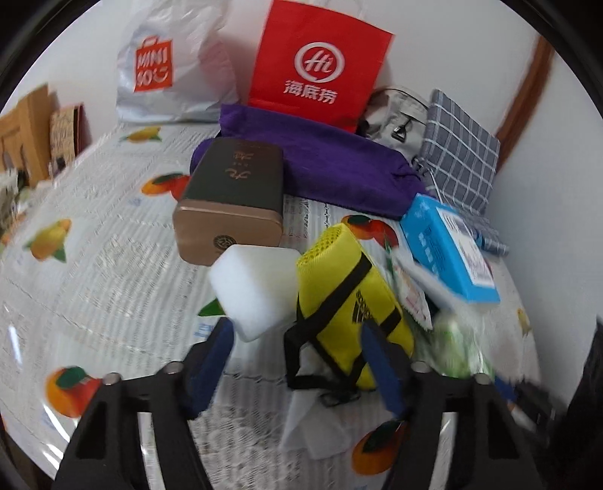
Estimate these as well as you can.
The range from the camera to the purple cloth @ (332, 162) is 35.6 centimetres.
From where the picture was taken, the yellow pouch @ (351, 298) is about 13.2 centimetres away.
Measured point to point, the white foam block @ (256, 290) and the purple cloth @ (332, 162) are 30.9 centimetres apart.
The distance from the surface at (294, 383) to the brown tin box @ (234, 200) is 12.9 centimetres.
Measured from the camera, the brown tin box @ (234, 200) is 15.4 centimetres away.
The estimated depth of the white foam block @ (256, 290) from the camera is 11.6 centimetres.
